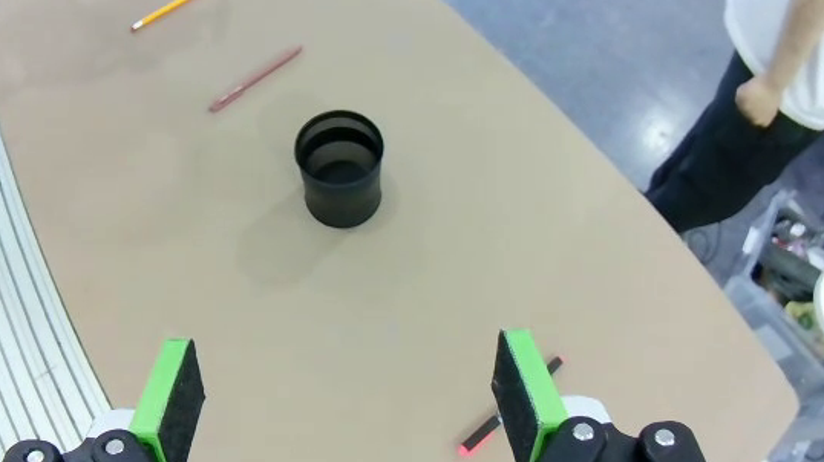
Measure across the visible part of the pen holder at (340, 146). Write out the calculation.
Physical size ≈ 11.8 cm
Edges: (339, 110), (339, 227)
Size in pixels = 227 − 110 = 117 px
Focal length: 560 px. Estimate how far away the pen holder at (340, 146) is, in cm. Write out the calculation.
Distance = focal length × physical size ÷ size in pixels = 560 × 11.8 ÷ 117 = 56.5 cm
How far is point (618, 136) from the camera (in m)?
1.707
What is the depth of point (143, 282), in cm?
56.5
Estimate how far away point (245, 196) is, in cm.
60.4
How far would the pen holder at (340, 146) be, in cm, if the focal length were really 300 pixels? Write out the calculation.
Distance = focal length × physical size ÷ size in pixels = 300 × 11.8 ÷ 117 = 30.3 cm
